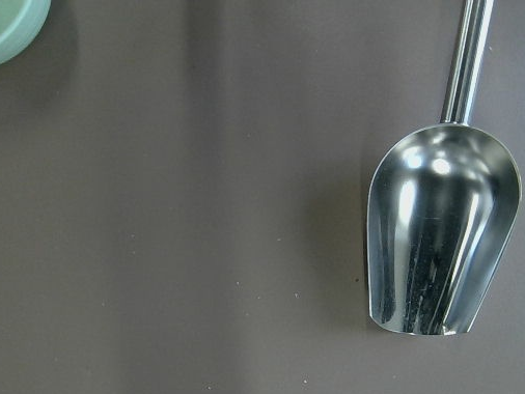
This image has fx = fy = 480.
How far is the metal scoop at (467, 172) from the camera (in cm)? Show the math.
Real span ≈ 8.5 cm
Edges: (390, 150), (519, 188)
Span in pixels = sqrt((519 - 390)^2 + (188 - 150)^2) = 134 px
Distance from the camera = focal length * real span / span in pixels = 480 * 8.5 / 134 = 30.4 cm
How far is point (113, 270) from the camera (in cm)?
34.8
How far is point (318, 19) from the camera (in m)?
0.34
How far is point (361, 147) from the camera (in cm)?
34.5
